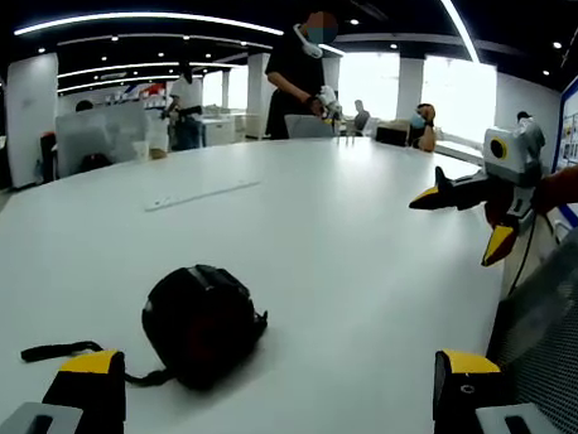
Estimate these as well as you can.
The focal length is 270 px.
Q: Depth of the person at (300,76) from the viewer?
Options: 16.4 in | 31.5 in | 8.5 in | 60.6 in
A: 60.6 in
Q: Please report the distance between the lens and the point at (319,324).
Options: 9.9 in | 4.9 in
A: 9.9 in
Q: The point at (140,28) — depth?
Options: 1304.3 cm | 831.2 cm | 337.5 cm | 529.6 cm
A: 337.5 cm
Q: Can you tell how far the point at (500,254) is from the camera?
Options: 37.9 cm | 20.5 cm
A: 20.5 cm
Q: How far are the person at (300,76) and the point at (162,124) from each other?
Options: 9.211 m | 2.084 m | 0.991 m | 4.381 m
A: 0.991 m
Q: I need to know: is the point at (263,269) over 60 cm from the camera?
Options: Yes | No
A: No
